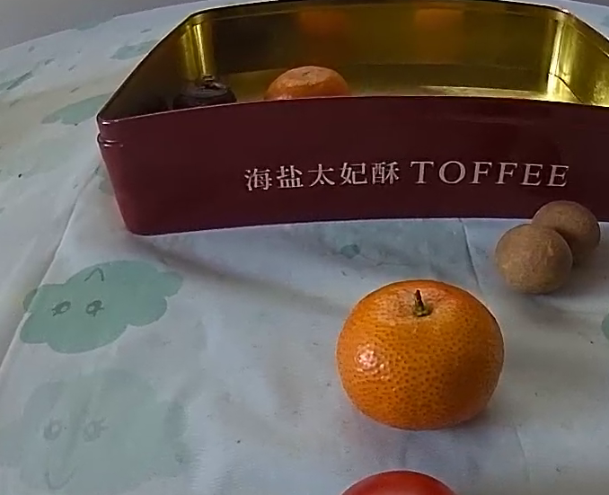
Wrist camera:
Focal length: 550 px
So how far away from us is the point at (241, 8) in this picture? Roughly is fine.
33 cm
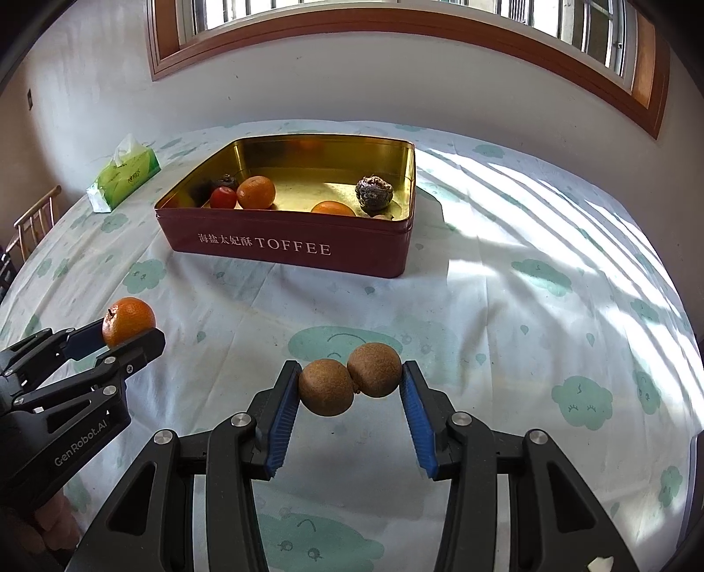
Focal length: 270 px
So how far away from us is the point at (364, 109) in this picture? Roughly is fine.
55 cm
